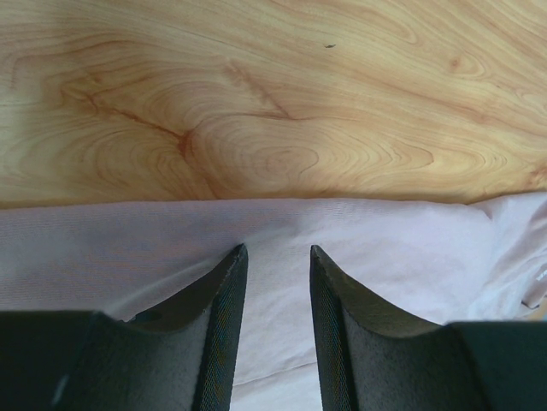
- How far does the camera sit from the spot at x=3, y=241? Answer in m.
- ~0.099 meters
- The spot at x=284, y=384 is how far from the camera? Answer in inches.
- ~8.4 inches
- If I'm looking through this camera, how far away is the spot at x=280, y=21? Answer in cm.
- ~11.4 centimeters
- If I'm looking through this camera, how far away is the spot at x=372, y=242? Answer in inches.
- ~7.6 inches
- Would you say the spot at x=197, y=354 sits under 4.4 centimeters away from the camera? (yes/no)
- no
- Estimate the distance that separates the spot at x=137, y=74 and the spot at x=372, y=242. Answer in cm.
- ~14.8 centimeters
